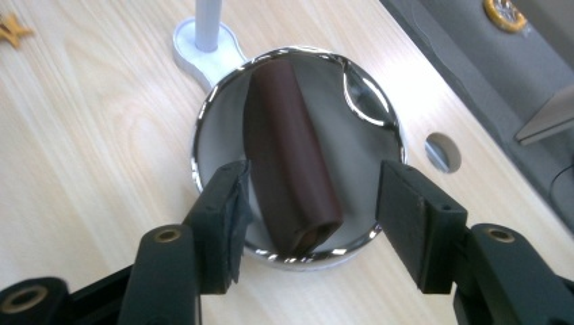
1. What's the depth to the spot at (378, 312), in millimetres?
About 239 mm
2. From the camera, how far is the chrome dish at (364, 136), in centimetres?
About 16.2 cm
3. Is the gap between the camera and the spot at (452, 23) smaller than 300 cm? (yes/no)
Yes
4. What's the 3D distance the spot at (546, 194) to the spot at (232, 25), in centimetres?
About 162.0 cm
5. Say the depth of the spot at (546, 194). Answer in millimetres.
About 1319 mm
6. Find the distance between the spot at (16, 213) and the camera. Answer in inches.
About 7.6 in
